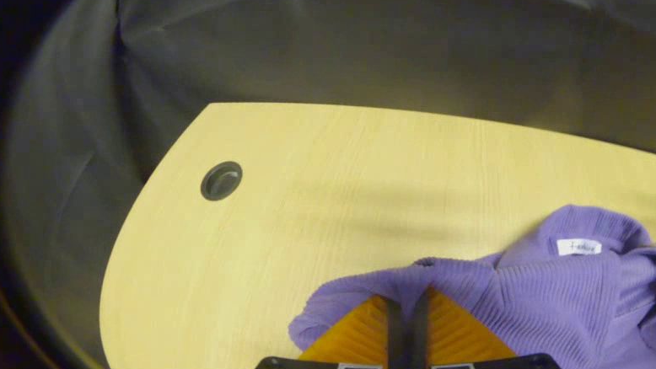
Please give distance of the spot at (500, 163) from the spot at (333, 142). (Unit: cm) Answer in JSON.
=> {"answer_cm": 19.4}
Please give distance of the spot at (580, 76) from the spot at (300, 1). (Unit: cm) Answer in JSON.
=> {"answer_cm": 36.8}
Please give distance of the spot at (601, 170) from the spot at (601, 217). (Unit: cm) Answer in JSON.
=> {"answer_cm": 11.6}
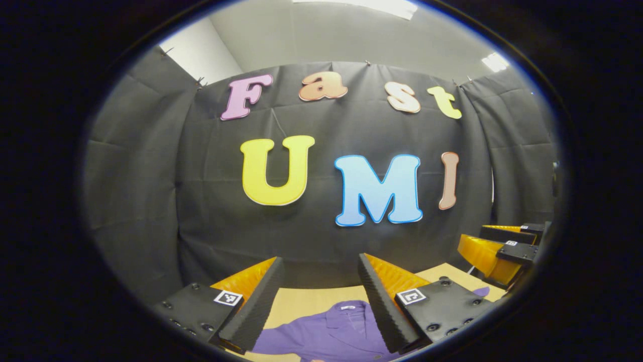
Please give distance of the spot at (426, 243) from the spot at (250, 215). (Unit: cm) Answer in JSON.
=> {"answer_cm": 95.4}
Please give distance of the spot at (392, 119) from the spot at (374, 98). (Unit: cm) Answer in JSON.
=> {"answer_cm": 17.8}
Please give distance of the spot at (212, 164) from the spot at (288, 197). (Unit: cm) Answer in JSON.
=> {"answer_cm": 49.0}
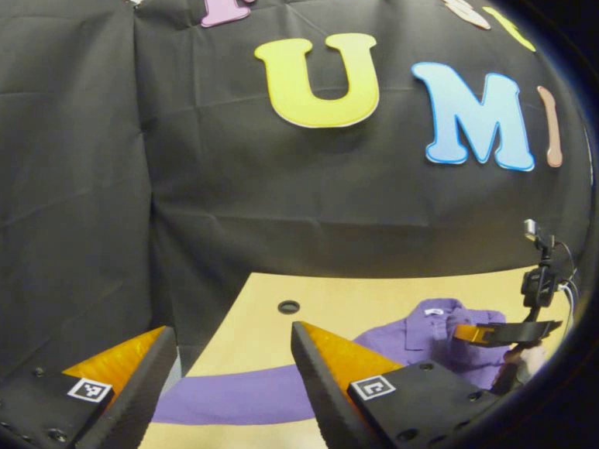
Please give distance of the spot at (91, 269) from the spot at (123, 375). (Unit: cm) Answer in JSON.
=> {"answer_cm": 78.3}
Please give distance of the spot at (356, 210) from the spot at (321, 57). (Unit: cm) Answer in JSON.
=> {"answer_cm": 54.1}
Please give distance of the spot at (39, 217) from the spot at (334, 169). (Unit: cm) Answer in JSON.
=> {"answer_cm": 87.1}
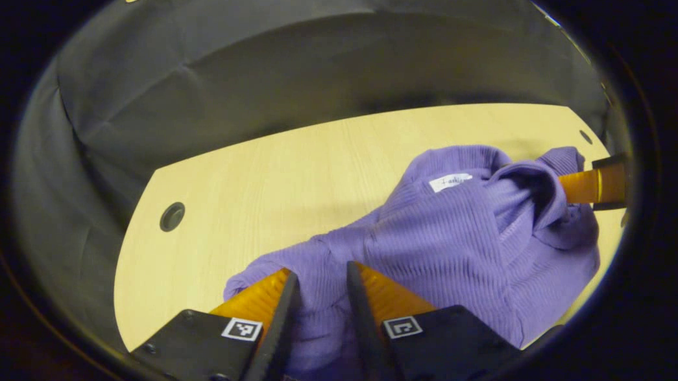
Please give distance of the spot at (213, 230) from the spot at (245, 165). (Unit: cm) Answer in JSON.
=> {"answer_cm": 12.3}
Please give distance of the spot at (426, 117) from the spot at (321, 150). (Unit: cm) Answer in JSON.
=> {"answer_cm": 18.7}
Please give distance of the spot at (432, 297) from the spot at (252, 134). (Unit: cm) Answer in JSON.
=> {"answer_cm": 39.6}
